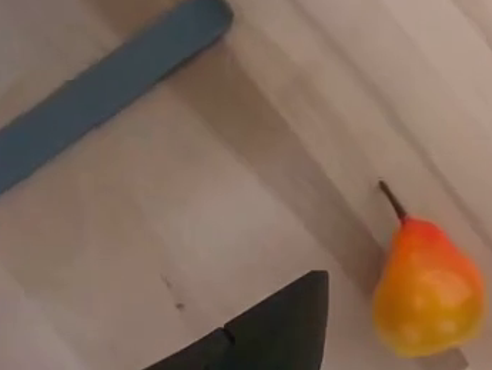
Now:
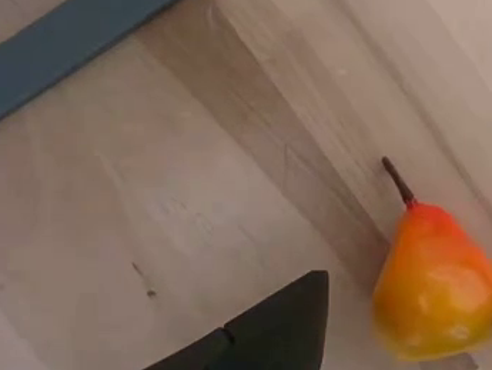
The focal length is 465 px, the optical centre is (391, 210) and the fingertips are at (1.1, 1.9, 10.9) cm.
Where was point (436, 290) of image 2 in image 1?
[428, 293]
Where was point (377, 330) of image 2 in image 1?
[378, 330]
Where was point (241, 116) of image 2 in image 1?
[256, 148]
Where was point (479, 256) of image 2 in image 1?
[466, 263]
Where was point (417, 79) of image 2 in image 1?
[407, 111]
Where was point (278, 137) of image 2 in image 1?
[288, 165]
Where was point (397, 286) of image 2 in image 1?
[394, 291]
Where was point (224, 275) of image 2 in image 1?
[243, 286]
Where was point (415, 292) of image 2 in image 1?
[410, 295]
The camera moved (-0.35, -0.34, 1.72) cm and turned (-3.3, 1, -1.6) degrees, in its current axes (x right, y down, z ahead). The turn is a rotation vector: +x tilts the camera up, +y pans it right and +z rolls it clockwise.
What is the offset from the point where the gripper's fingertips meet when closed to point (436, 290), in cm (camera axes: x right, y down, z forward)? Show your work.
Same point in image 1: (428, 293)
Lens distortion: small
Corrected for the turn = (428, 293) rotated by (3.3, -1, 1.6) degrees = (418, 266)
Disparity in y = 266 - 290 = -24 px
Pixels from centre = 266 - 210 = 56 px
Depth = (focal length · move down - pixels from centre · move ahead) / disparity = (465 · (-0.34) - 56 · 1.72) / (-24) = (-158.1 - 96.32) / (-24) = -254.42 / (-24) = 10.6 cm
Right of the camera = (x - centre x) · depth / focal length = (436 - 391) · 10.6 / 465 = 1.0 cm
Down from the camera = (y - centre y) · depth / focal length = (290 - 210) · 10.6 / 465 = 1.8 cm
Offset = (right, down, depth) - fingertips = (1.0, 1.8, 10.6) - (1.1, 1.9, 10.9) = (-0.1, -0.1, -0.3) cm
Between the fingers? yes
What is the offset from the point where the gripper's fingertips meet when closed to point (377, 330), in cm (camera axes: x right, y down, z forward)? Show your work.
Same point in image 1: (378, 330)
Lens distortion: small
Corrected for the turn = (378, 330) rotated by (3.3, -1, 1.6) degrees = (367, 301)
Disparity in y = 301 - 330 = -29 px
Pixels from centre = 301 - 210 = 91 px
Depth = (focal length · move down - pixels from centre · move ahead) / disparity = (465 · (-0.34) - 91 · 1.72) / (-29) = (-158.1 - 156.52) / (-29) = -314.62 / (-29) = 10.8 cm
Right of the camera = (x - centre x) · depth / focal length = (377 - 391) · 10.8 / 465 = -0.3 cm
Down from the camera = (y - centre y) · depth / focal length = (330 - 210) · 10.8 / 465 = 2.8 cm
Offset = (right, down, depth) - fingertips = (-0.3, 2.8, 10.8) - (1.1, 1.9, 10.9) = (-1.4, 0.9, -0.1) cm
Between the fingers? yes
